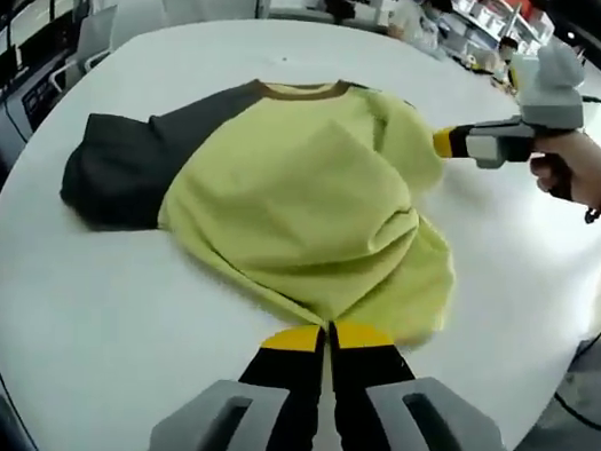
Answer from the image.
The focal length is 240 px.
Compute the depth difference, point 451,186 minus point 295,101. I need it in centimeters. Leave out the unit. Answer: -3.8
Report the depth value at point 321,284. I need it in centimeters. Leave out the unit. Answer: 12.6
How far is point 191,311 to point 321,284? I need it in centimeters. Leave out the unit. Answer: 7.5
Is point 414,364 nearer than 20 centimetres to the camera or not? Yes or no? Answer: yes
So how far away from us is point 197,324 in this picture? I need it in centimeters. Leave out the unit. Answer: 11.9
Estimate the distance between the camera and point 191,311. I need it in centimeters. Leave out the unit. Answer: 12.3
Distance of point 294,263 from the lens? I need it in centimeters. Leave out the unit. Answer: 12.8
